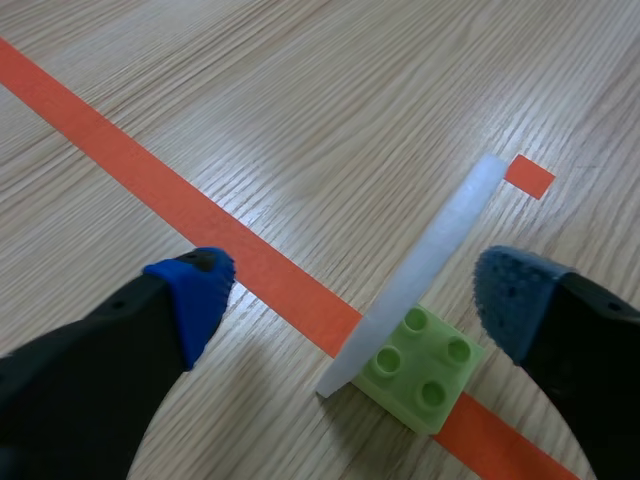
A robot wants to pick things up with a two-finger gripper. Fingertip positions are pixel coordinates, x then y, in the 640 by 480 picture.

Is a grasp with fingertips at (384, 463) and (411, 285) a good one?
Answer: No

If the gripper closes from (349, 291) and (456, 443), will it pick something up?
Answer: Yes

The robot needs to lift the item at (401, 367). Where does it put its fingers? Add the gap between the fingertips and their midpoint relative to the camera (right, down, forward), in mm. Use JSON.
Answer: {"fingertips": [[345, 289], [493, 390]], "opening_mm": 60, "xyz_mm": [32, 31, 137]}

